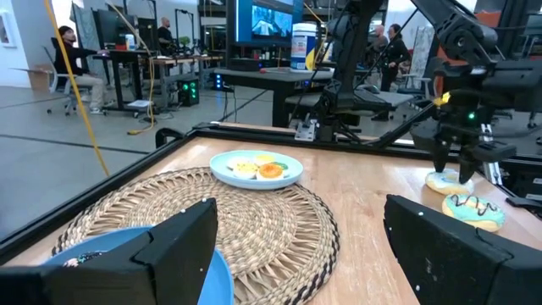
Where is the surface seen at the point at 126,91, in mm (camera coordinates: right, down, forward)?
(-2255, -989, 4190)

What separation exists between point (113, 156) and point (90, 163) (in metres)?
0.217

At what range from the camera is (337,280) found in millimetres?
311

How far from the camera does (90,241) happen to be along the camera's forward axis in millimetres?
290

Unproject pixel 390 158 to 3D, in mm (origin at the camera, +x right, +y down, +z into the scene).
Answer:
(295, 9, 687)

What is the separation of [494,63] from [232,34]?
96.6 cm

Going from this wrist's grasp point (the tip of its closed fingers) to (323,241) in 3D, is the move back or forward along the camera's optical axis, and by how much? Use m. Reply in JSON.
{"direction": "forward", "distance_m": 0.258}

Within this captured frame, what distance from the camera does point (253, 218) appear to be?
16.11 inches

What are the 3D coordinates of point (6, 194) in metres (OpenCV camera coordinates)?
(-1.875, 0.274, 1.909)

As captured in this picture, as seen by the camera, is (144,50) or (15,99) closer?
(144,50)

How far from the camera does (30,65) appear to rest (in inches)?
193.43

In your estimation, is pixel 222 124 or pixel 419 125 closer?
pixel 419 125

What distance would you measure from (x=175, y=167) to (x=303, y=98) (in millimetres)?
639

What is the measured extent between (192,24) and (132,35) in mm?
1520

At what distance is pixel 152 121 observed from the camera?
11.763 ft

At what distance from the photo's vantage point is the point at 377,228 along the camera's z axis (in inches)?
16.11

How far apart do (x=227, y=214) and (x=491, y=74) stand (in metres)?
0.461

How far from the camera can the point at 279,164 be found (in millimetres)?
548

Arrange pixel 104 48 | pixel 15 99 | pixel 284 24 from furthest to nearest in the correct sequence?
1. pixel 15 99
2. pixel 104 48
3. pixel 284 24

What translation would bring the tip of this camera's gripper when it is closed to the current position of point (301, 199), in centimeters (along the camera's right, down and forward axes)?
(3.9, 5.7, 36.1)

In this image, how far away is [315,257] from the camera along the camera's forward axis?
33.8cm

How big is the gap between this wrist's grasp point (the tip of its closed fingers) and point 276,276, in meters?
0.227

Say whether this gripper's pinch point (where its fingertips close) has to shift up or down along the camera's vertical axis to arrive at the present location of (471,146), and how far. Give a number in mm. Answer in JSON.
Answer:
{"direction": "up", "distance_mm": 35}

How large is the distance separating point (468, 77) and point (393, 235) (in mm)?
474

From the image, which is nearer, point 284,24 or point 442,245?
point 442,245

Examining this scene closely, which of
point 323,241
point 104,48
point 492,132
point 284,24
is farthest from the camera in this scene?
point 104,48

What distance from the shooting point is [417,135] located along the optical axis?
49.4cm
